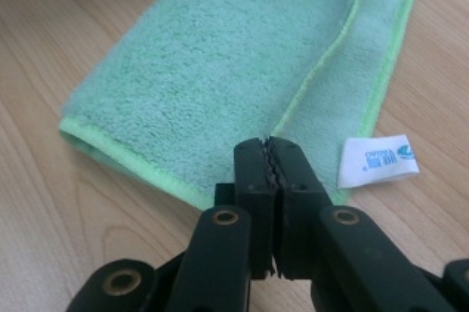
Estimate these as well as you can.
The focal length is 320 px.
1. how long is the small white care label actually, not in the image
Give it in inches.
1.3 inches
